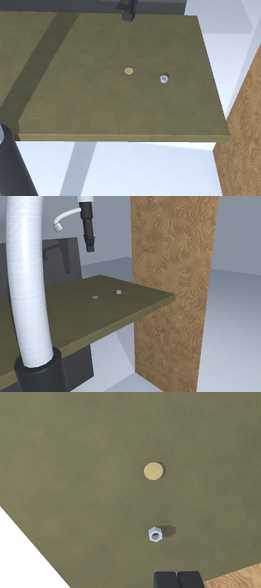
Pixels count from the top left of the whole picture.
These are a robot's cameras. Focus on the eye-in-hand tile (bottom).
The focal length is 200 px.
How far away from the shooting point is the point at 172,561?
1.132 feet

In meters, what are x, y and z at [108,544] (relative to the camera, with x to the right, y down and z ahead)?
(-0.035, 0.087, 0.324)

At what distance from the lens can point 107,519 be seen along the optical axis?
0.999ft

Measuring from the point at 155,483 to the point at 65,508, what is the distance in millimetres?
134

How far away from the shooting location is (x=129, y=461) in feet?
0.875

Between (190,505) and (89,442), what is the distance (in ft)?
0.549

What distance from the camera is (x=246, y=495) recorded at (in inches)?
11.62

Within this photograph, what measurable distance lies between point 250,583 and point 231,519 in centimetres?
41.6

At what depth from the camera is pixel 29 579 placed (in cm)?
157.2

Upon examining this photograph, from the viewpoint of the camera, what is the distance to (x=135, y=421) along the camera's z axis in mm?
246

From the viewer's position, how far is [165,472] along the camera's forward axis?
27.6cm

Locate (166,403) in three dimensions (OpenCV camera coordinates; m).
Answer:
(0.042, -0.102, 0.238)

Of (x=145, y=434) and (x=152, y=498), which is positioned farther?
(x=152, y=498)

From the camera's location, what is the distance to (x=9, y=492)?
0.279m

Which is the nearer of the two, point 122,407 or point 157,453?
point 122,407

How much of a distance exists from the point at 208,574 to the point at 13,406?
1.277 feet

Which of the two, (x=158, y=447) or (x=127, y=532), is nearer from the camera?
(x=158, y=447)
